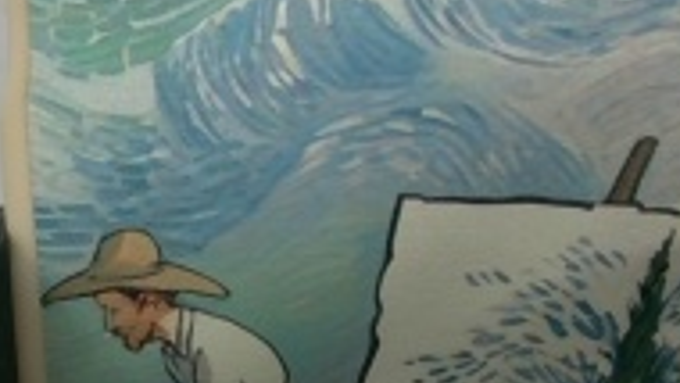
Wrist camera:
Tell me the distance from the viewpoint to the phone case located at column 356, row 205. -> 7.6cm
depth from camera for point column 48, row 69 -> 7.3cm
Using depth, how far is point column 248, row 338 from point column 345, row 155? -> 2.1cm
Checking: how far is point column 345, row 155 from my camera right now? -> 7.5cm
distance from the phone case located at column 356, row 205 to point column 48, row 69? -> 3.2cm
